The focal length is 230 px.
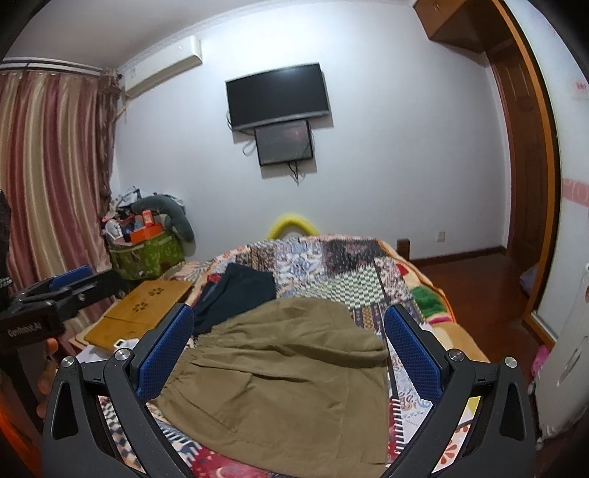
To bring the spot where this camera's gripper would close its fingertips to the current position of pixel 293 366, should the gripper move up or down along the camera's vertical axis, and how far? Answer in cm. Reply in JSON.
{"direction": "down", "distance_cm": 17.0}

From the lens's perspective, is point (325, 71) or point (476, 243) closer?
point (325, 71)

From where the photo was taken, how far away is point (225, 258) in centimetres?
101.2

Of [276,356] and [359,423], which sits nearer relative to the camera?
[359,423]

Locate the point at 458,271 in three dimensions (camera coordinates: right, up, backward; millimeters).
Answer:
(1452, -231, -1514)

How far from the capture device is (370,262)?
2.492 ft

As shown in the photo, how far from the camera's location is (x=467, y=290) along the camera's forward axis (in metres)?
1.26

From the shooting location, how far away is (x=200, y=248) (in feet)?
6.34

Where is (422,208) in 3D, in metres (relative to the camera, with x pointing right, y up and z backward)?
(1.089, 0.283, -1.581)

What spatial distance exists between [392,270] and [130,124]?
250.3 cm

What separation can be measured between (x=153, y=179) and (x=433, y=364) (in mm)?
2252

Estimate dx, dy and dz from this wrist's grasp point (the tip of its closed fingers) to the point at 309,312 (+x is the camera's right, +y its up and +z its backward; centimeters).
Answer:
(5.4, -12.7, -39.6)

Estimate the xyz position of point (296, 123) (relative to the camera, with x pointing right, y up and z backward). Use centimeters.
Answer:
(6.6, 85.5, -145.2)

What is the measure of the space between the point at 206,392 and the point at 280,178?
157.4 centimetres

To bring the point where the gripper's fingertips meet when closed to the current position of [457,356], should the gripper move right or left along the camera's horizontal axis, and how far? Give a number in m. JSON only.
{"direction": "right", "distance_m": 0.069}

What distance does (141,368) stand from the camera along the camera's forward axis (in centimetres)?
6.6

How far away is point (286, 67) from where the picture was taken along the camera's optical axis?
131.6cm

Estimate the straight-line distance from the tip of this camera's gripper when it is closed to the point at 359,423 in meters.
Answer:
0.26

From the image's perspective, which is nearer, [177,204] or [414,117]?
[414,117]

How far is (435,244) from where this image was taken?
1658mm

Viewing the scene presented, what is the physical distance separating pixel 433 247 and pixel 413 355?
6.528 ft

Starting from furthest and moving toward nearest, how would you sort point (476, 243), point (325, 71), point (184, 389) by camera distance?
point (476, 243) > point (325, 71) > point (184, 389)

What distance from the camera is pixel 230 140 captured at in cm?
161.8

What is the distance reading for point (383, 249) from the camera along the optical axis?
33.33 inches

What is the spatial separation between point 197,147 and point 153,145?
0.50 m

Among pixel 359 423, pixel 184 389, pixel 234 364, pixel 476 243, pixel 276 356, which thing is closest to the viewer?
pixel 359 423

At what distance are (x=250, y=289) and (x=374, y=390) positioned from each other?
522mm
